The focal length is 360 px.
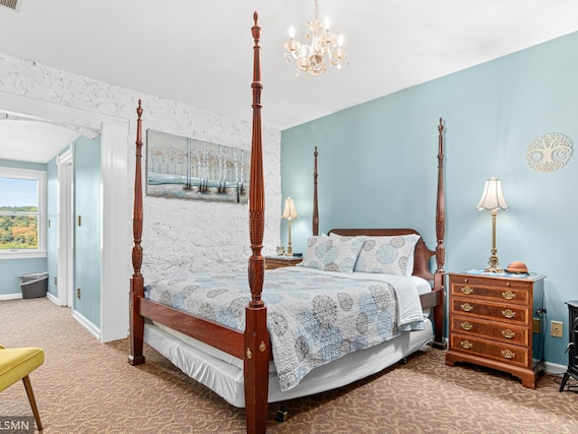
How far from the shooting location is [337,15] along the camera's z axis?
8.16 feet

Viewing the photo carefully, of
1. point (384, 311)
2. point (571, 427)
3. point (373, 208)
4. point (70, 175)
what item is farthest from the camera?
point (70, 175)

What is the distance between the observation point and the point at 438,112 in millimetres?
3530

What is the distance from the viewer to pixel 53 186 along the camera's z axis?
5.82 metres

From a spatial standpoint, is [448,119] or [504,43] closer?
[504,43]

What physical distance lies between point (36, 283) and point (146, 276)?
3.05 m

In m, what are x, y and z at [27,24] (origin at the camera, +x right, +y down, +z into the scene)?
(-1.91, -1.41, 2.64)

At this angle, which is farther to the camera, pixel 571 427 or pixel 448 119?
pixel 448 119

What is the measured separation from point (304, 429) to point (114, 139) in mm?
3197

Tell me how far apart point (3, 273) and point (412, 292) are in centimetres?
617

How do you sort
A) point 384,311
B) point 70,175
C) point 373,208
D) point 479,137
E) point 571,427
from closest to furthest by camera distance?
point 571,427 → point 384,311 → point 479,137 → point 373,208 → point 70,175

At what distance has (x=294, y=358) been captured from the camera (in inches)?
76.9

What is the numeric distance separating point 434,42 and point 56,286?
590 cm

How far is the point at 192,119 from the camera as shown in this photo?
4.36 m

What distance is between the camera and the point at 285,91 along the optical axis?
390 centimetres

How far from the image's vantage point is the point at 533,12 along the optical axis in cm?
247

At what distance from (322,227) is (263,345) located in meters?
2.87

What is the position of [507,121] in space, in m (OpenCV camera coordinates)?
(1.88, -0.82, 3.06)

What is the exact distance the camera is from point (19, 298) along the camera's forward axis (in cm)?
572

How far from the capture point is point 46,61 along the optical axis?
3200mm

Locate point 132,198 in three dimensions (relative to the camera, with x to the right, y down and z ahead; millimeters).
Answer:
(-1650, -192, 3798)

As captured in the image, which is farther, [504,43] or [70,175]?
[70,175]

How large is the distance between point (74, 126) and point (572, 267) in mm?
4469
